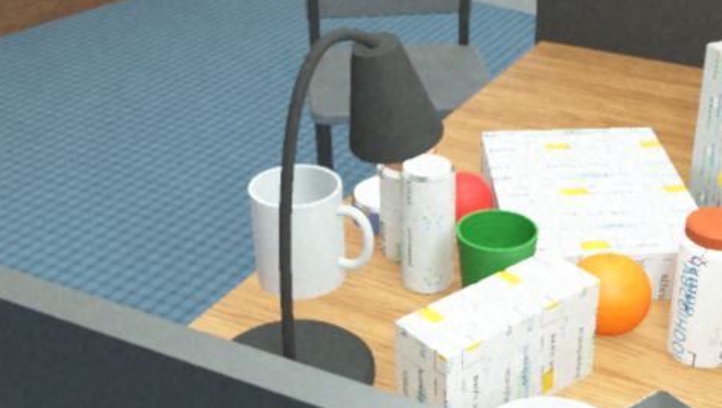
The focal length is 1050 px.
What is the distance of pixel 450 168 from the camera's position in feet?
3.29

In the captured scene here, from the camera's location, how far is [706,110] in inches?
43.28

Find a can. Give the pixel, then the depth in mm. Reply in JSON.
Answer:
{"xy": [427, 224], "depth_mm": 1009}

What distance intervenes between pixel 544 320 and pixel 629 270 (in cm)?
13.5

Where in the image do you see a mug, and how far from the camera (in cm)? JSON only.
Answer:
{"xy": [309, 232], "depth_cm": 102.1}

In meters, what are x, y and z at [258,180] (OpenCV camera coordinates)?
(-0.102, -0.023, 1.062)

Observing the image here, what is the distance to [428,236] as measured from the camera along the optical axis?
1.01 m

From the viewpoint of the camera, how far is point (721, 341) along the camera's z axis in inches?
35.67

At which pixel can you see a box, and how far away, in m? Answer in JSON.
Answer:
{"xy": [593, 194], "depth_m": 1.110}

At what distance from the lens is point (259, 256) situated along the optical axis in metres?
1.06

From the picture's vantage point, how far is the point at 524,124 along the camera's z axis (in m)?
1.41

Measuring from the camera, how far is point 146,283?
261.1cm

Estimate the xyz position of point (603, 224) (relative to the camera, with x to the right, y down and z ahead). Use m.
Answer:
(0.247, 0.021, 1.052)

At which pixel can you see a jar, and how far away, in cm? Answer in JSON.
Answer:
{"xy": [709, 286], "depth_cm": 87.9}

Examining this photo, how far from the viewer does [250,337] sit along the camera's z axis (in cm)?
97.1
